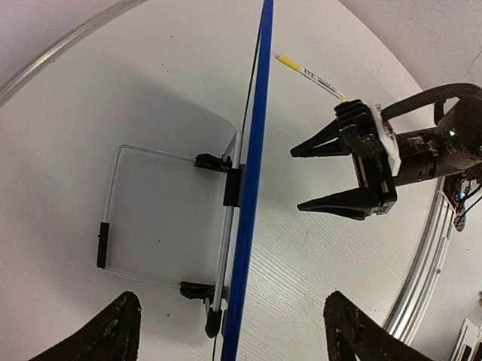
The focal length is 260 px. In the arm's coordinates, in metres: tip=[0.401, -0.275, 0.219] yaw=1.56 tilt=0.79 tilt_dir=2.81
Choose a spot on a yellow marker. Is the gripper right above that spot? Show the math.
Yellow marker: pixel (309, 75)
Where the gripper would land: (181, 269)
Gap right in the image ≈ 0.199 m
Gap up in the image ≈ 0.314 m
Image right, in the arm's axes = (cos(yaw), sin(yaw)) = (cos(1.56), sin(1.56)) = (0.011, 1.000)
Image up, in the arm's axes = (-sin(yaw), cos(yaw)) = (-1.000, 0.011)
Move = gap right × image right + gap up × image up = 0.199 × (0.011, 1.000) + 0.314 × (-1.000, 0.011) = (-0.312, 0.202) m
Target = tip + move = (0.401, -0.275) + (-0.312, 0.202) = (0.089, -0.073) m
Distance to move = √((-0.312)² + 0.202²) = 0.372 m
Lined up (within 0.02 m)? 0.372 ≥ 0.02, so no
